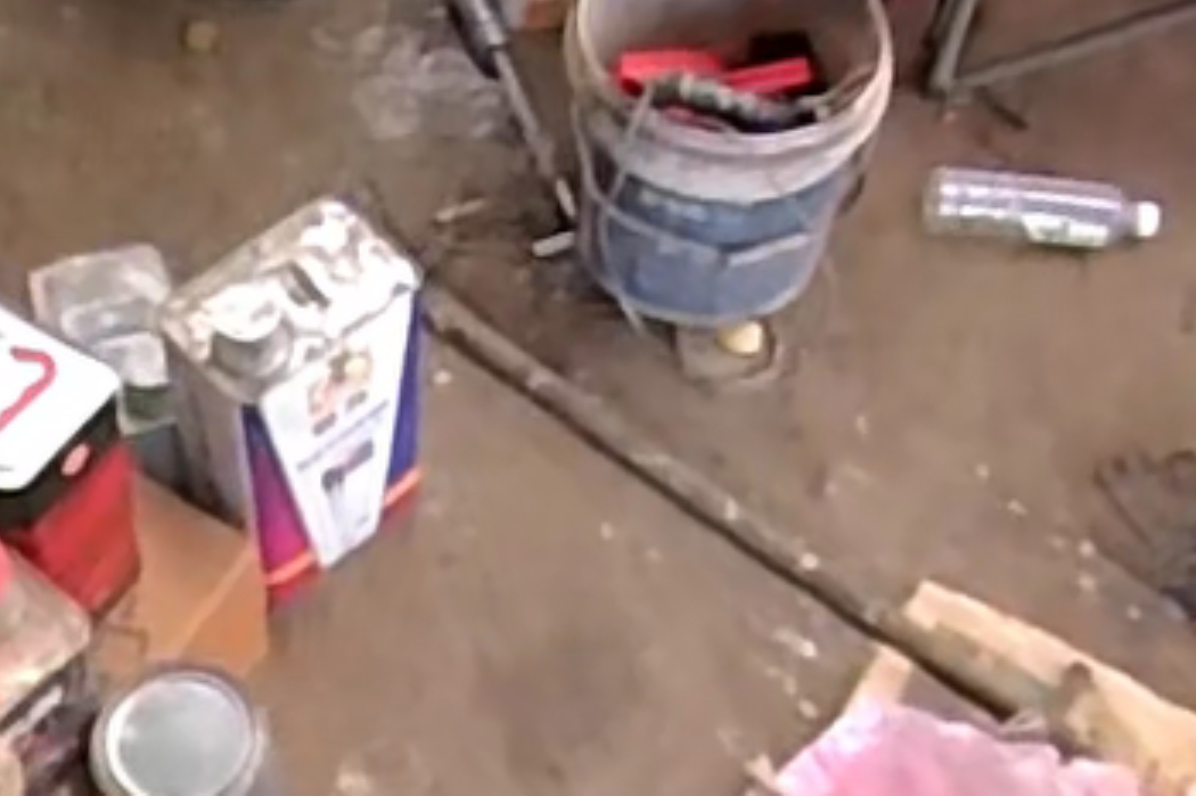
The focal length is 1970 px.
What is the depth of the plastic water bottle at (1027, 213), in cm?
171.9
